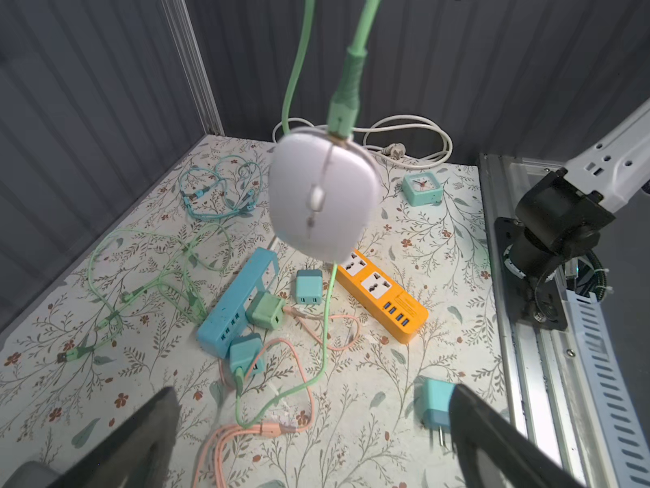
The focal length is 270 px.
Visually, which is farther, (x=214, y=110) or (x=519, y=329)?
(x=214, y=110)

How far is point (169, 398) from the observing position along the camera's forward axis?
87mm

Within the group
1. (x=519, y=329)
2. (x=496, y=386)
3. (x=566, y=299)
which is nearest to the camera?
(x=496, y=386)

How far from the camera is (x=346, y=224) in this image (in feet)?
0.391

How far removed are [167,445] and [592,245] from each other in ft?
1.515

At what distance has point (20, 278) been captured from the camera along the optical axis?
0.433 meters

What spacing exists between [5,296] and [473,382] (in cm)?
71.4

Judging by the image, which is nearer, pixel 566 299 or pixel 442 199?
pixel 566 299

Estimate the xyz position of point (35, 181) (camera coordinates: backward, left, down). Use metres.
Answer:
(-0.429, 0.482, -0.097)

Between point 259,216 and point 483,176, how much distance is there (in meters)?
0.485

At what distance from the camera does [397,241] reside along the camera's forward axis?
50.1cm

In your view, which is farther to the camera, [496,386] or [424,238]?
[424,238]

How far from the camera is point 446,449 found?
12.24 inches

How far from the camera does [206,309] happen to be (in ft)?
1.376

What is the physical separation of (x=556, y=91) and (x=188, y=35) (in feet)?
2.636

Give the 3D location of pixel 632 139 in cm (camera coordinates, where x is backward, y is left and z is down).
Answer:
(-30.4, -32.2, -10.3)

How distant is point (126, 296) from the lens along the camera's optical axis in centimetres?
43.0

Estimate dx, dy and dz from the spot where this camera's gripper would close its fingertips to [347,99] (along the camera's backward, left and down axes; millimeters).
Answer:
(-4, -13, -99)

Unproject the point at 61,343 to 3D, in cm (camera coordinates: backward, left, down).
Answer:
(-38.7, 39.2, 13.8)

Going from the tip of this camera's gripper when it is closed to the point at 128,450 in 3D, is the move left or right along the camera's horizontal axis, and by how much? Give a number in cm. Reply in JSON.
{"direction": "left", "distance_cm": 4.6}

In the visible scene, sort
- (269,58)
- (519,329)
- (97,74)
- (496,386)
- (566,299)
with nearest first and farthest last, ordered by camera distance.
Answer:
(496,386), (519,329), (566,299), (97,74), (269,58)

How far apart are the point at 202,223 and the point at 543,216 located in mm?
553

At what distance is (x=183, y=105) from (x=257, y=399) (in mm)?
702

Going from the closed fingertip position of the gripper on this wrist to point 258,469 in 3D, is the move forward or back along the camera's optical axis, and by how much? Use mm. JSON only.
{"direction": "forward", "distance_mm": 203}

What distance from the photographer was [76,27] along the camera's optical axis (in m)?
0.448

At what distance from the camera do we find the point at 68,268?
47.9 cm

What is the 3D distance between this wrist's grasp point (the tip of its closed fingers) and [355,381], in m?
0.288
